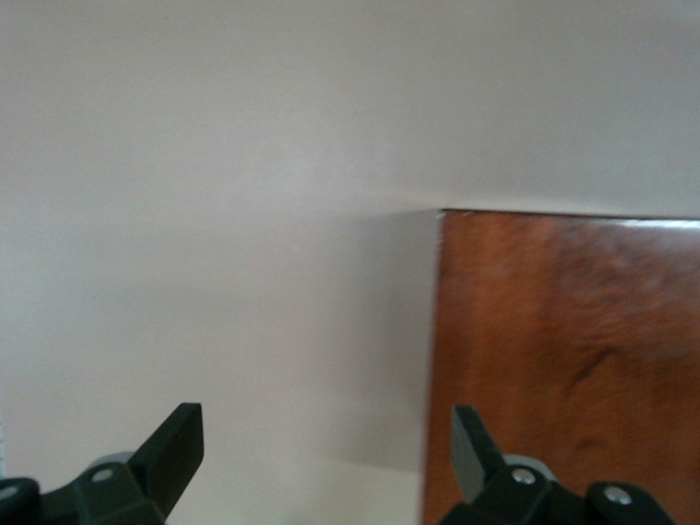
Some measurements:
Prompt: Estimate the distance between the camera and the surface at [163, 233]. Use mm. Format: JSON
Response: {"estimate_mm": 690}

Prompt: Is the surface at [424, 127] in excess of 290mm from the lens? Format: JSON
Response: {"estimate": true}

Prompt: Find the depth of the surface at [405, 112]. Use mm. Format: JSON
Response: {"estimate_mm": 585}

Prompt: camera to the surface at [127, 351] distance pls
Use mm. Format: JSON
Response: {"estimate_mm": 736}

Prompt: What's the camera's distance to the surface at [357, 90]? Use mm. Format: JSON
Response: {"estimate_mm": 594}

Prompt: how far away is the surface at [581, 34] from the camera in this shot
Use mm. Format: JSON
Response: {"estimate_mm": 527}

